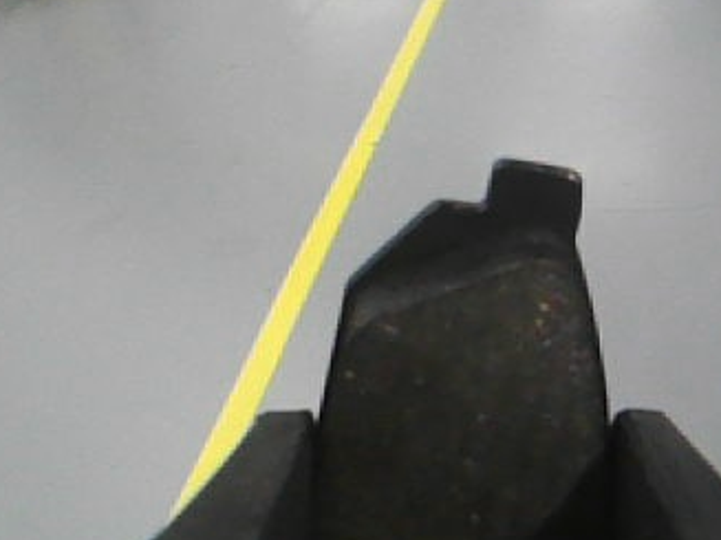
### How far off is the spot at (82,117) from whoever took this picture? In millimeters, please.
2777

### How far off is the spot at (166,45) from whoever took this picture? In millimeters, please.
3091

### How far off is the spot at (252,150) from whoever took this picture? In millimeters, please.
2474

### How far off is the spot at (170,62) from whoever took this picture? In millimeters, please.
2979

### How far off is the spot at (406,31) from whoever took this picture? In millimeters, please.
2896

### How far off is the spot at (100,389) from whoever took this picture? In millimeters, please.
1861

